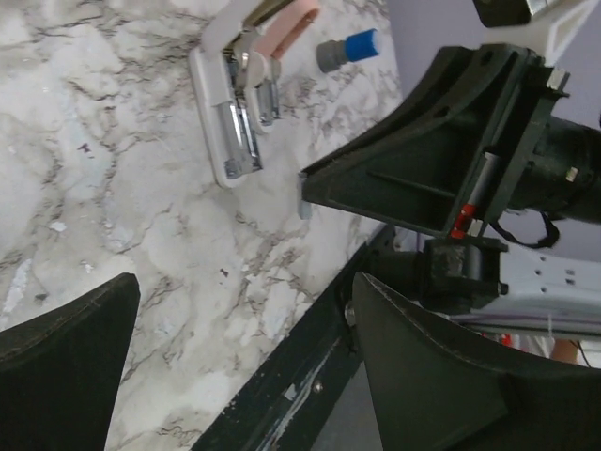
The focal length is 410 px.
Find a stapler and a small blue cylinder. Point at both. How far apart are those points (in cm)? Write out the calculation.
Stapler: at (236, 55), depth: about 28.1 cm
Small blue cylinder: at (361, 42), depth: about 41.7 cm
Difference in the image plane: about 14.0 cm
Depth difference = 41.7 - 28.1 = 13.6 cm
Straight-line distance = sqrt(difference in the image plane^2 + depth difference^2) = sqrt(14.0^2 + 13.6^2) = 19.5 cm
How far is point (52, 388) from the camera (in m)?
0.087
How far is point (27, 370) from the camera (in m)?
0.078
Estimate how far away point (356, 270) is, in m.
0.502
